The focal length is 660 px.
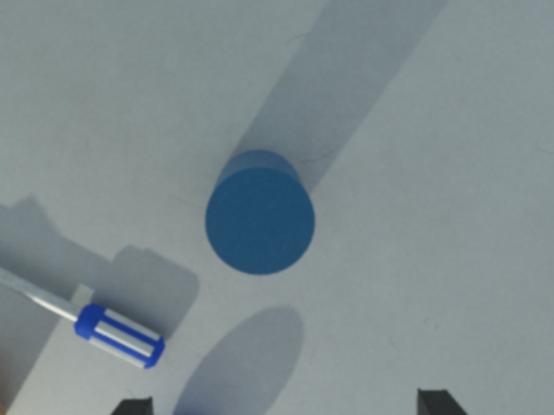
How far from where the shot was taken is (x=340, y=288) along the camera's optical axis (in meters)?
0.331

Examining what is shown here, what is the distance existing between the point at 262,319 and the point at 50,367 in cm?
11.0

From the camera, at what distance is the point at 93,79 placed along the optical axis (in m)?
0.310

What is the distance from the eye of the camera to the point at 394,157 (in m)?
0.320

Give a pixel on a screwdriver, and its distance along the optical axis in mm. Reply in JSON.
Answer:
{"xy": [87, 317], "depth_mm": 312}

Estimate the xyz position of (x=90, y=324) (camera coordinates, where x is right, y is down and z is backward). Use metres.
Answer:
(-0.088, 0.055, -0.312)

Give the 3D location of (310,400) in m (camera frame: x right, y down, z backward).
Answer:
(0.018, 0.103, -0.341)

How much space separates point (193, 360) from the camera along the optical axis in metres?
0.335

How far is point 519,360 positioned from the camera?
34.2 centimetres

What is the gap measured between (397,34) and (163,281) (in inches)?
6.44

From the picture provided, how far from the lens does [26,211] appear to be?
319 mm

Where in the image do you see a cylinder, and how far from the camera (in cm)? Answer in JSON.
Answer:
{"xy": [260, 213], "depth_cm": 25.0}

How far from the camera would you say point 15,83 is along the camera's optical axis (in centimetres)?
30.9

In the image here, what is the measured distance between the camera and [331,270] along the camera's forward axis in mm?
329
